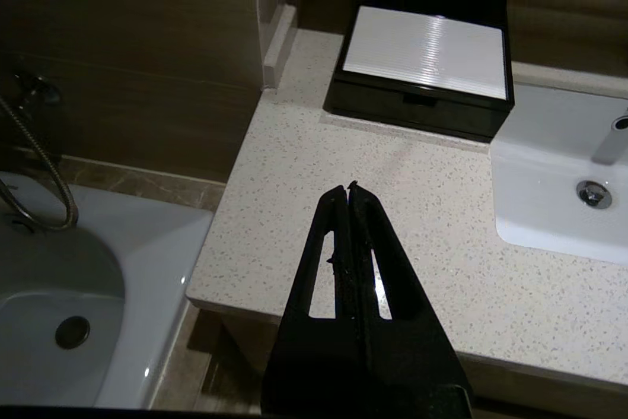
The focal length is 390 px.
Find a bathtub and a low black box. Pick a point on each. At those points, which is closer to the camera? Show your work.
Bathtub: pixel (25, 285), depth ≈ 96.8 cm
Low black box: pixel (422, 88), depth ≈ 45.8 cm
Compare the depths: 45.8 < 96.8
Closer: low black box
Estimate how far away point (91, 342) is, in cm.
95.0
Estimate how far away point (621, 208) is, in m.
0.64
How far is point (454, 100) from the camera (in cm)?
46.2
